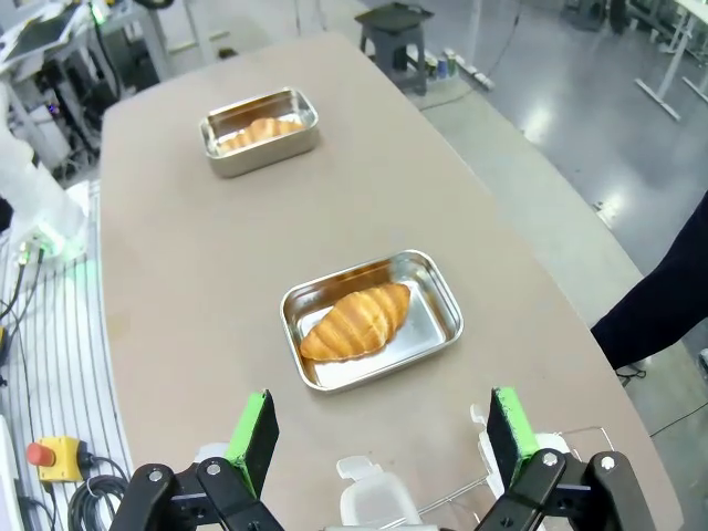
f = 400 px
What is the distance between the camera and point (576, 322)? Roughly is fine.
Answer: Approximately 47 centimetres
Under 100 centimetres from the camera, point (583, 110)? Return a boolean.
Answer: False
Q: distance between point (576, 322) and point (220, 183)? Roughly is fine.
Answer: Approximately 57 centimetres
